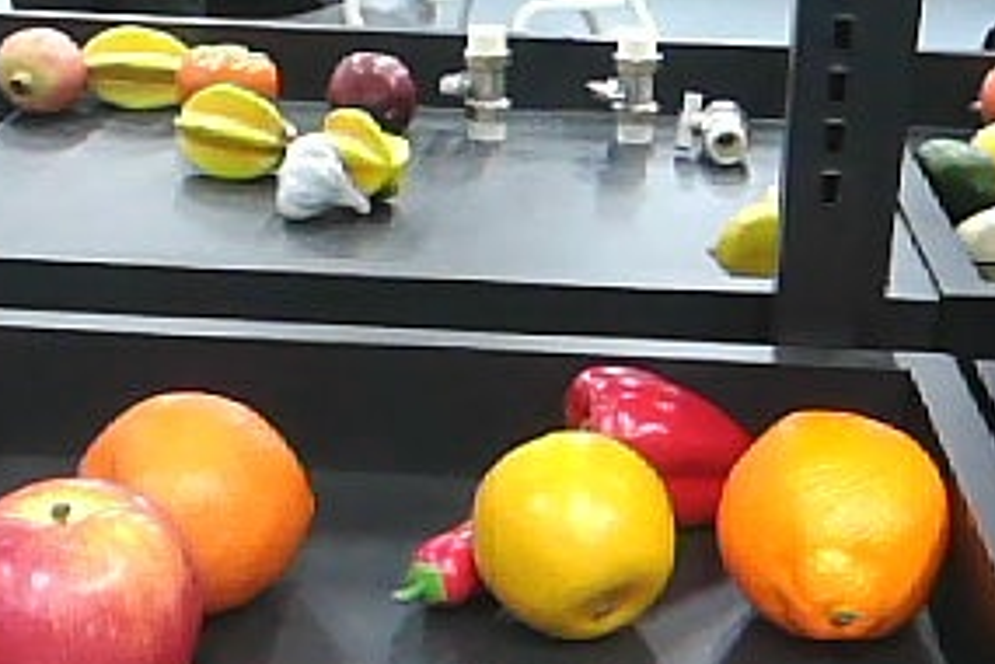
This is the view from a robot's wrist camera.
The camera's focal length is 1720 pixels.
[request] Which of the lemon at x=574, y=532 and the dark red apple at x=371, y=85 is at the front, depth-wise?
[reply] Closer: the lemon
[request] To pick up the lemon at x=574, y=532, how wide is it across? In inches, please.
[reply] Close to 3.2 in.
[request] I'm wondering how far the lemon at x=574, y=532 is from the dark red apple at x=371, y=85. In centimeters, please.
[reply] It's about 86.2 cm.
